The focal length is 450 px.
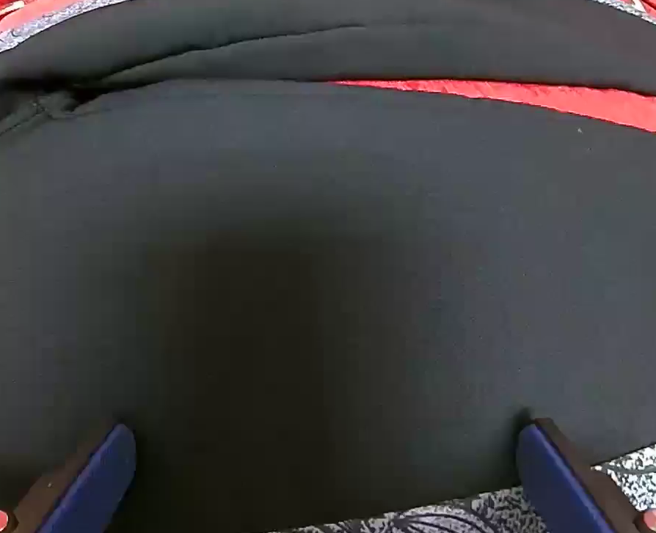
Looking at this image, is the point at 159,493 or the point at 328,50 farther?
the point at 328,50

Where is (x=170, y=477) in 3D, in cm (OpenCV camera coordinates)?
(-4.1, 5.4, 10.3)

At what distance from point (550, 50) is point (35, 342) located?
264mm

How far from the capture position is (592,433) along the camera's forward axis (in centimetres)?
11.2

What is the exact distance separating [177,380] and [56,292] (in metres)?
0.050

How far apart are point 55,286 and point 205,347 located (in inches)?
2.14

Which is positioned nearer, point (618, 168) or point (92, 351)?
point (92, 351)

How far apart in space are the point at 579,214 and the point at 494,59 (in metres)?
0.097

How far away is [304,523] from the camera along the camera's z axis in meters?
0.100

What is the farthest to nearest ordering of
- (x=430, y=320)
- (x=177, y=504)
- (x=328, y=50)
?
1. (x=328, y=50)
2. (x=430, y=320)
3. (x=177, y=504)

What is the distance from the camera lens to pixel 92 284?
0.123 m

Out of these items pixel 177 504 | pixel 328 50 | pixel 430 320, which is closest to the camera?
pixel 177 504

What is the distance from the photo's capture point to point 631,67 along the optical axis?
214mm

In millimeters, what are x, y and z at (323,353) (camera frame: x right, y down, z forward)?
(-1, 23, 119)

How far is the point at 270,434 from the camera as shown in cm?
10.9

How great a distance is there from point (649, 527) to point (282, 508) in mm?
86

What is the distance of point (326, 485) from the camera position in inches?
4.11

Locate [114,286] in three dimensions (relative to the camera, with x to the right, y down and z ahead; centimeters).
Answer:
(-6.3, 0.5, 12.3)

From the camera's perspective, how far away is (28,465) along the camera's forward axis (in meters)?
0.099

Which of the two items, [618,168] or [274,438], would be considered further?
[618,168]

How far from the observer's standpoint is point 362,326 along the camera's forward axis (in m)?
0.123

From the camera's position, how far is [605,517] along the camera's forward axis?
6.7cm

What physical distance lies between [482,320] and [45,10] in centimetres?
38.0
